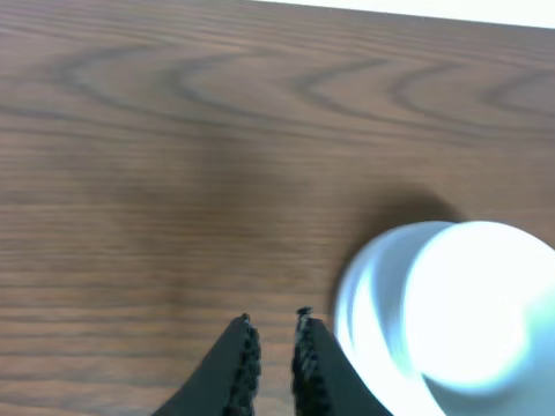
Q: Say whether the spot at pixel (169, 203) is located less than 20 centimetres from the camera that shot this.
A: no
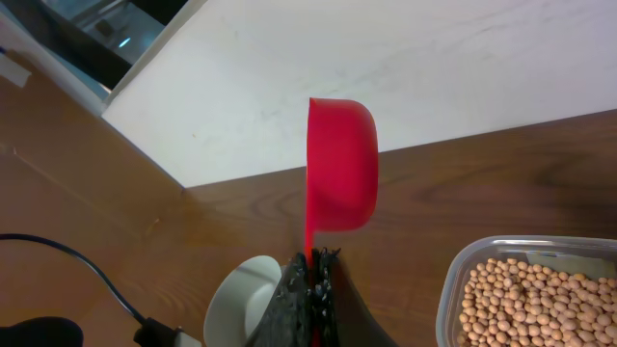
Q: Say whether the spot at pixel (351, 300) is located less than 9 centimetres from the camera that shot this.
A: yes
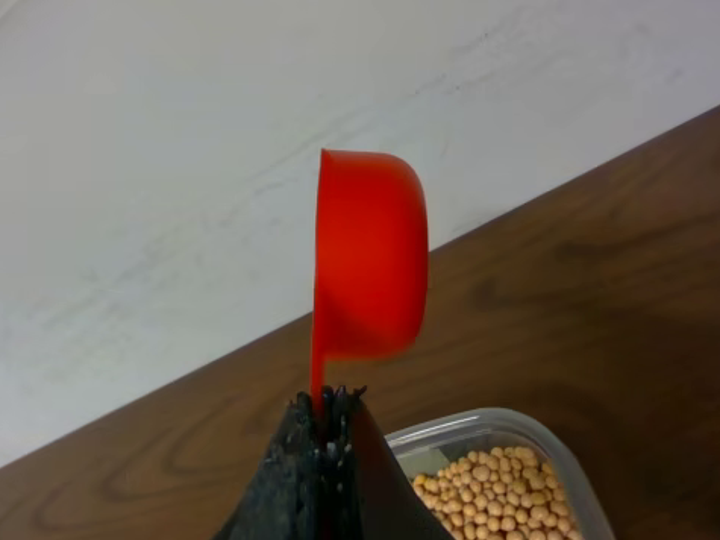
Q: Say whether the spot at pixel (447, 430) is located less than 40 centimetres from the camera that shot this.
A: yes
